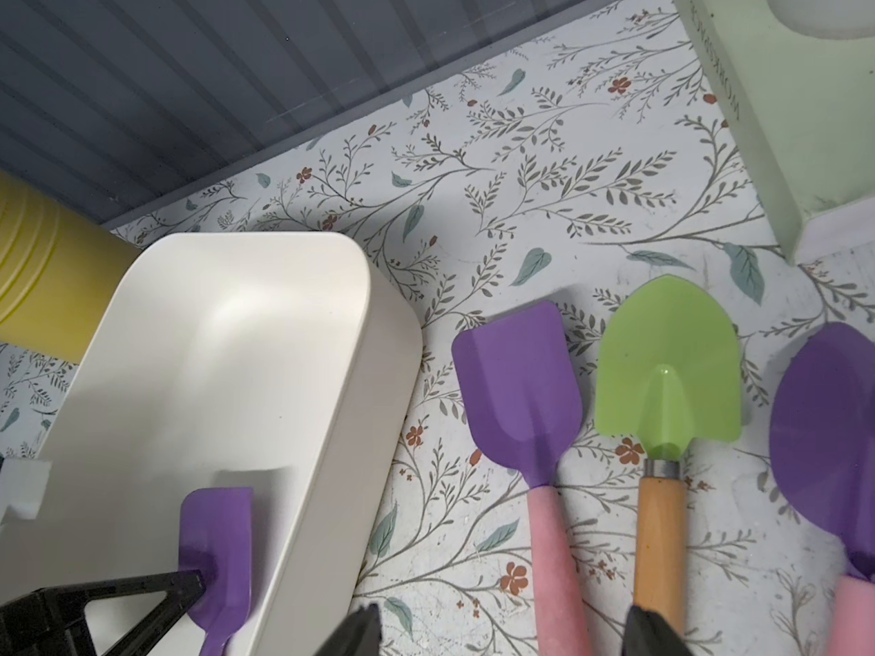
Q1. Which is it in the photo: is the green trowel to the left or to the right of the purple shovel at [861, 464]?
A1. Left

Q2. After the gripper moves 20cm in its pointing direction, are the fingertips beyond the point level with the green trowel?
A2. Yes

